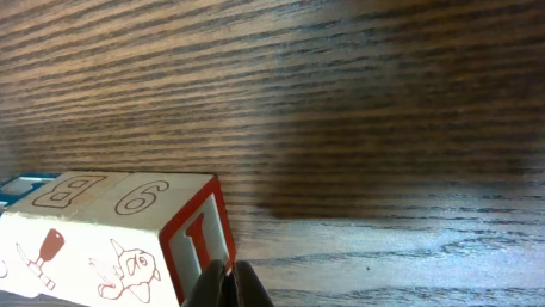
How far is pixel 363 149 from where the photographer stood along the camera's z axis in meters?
0.09

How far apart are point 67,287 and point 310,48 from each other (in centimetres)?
9.4

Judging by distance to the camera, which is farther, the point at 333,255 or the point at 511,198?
the point at 333,255

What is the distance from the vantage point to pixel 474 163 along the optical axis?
0.284ft

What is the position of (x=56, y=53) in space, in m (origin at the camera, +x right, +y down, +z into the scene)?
(-0.067, -0.031, 0.112)

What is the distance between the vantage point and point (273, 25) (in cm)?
8.7

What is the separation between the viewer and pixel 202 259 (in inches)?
4.07

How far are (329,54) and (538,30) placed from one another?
1.45 inches

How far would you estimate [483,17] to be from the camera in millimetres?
75

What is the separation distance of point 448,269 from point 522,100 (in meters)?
0.04

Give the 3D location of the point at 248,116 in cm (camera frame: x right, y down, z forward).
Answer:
(-0.6, -0.9, 9.9)

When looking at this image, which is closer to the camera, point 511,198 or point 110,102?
point 511,198

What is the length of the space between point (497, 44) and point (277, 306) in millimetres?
92

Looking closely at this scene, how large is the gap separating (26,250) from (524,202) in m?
0.13

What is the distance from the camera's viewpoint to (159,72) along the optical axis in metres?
0.10

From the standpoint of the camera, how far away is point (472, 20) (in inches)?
2.97

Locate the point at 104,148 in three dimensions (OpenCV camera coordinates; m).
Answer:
(-0.055, -0.002, 0.122)

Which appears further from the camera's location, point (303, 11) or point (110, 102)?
point (110, 102)

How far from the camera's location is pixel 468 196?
0.295ft

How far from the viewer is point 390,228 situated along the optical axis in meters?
0.10
